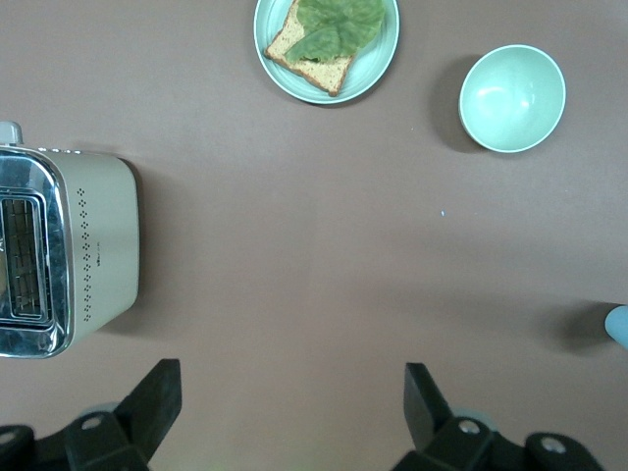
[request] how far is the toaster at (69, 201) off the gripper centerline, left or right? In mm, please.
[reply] Left: 271 millimeters
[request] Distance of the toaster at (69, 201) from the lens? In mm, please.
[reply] 428 millimeters
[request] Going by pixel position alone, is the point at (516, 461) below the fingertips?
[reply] Yes
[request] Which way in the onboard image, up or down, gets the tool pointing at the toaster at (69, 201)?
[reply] Up
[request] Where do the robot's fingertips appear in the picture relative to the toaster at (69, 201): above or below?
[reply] Below
